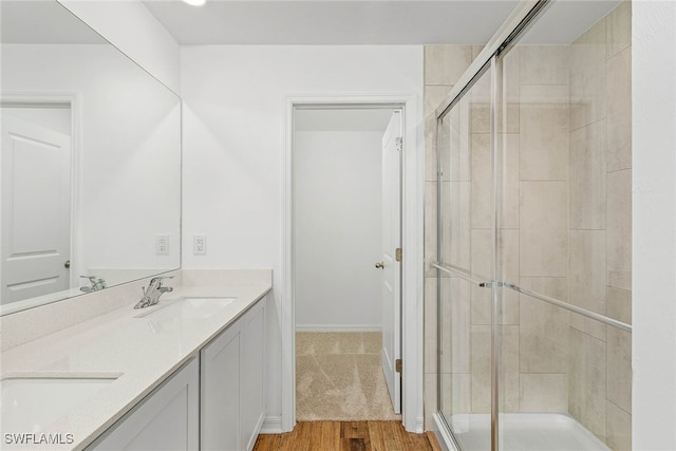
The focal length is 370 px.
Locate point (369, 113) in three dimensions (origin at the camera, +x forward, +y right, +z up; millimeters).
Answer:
(3895, 325, 1166)

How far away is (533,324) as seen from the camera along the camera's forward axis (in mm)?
1300

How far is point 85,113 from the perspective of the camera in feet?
5.02

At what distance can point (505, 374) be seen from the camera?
1.45 metres

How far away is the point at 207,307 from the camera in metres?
2.02

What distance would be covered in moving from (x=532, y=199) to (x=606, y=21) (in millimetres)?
535

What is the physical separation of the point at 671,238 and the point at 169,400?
1.17 meters

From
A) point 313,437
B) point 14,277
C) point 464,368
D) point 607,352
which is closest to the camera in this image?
point 607,352

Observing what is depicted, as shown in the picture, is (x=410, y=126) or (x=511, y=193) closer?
(x=511, y=193)

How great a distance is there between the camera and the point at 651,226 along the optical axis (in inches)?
17.1

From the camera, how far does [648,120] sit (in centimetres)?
44

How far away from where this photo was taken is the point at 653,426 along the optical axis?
43cm

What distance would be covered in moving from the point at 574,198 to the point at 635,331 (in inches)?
26.2

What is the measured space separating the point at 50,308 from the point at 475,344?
175 centimetres

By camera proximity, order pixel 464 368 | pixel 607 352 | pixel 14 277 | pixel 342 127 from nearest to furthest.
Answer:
pixel 607 352
pixel 14 277
pixel 464 368
pixel 342 127

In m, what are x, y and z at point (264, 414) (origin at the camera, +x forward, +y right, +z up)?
(2.26, -0.44, -1.14)

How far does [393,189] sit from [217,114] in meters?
1.27

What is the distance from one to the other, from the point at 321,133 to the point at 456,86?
8.78 ft

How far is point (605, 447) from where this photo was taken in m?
1.01

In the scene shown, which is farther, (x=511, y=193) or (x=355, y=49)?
(x=355, y=49)

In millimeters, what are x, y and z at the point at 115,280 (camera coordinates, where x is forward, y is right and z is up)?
(1780, -1059, -261)

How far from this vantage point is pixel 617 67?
861mm

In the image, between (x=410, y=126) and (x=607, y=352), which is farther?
(x=410, y=126)
